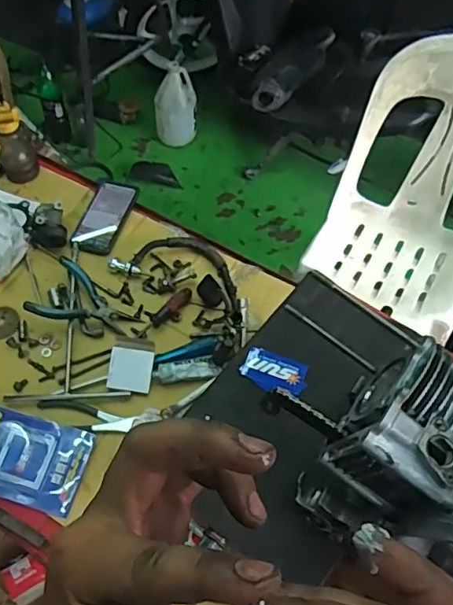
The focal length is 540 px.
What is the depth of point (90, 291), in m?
0.88
